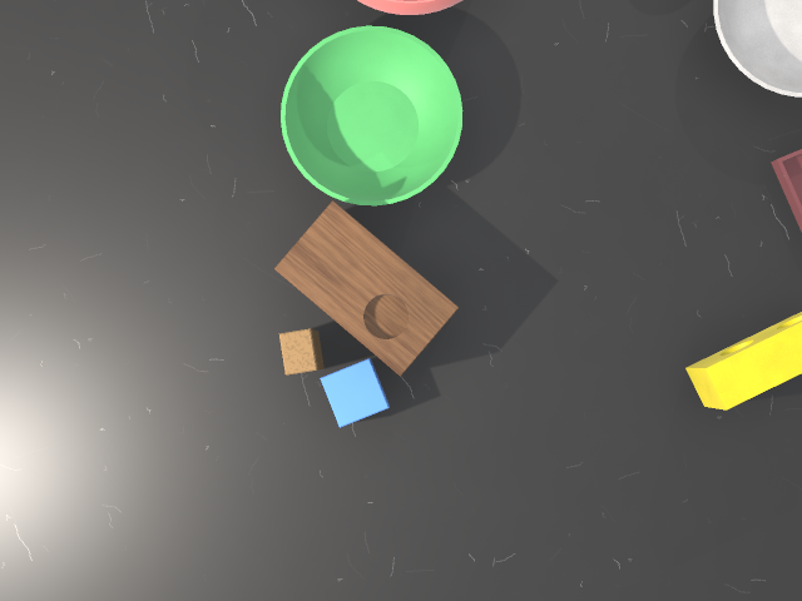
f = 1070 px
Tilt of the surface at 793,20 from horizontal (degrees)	0
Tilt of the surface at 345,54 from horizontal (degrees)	56
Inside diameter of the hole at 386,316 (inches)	1.1
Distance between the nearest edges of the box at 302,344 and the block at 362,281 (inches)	0.5
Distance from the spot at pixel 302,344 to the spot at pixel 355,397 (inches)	2.2
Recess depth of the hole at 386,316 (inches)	0.3
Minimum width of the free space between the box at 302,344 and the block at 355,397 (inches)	0.2
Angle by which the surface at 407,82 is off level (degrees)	41
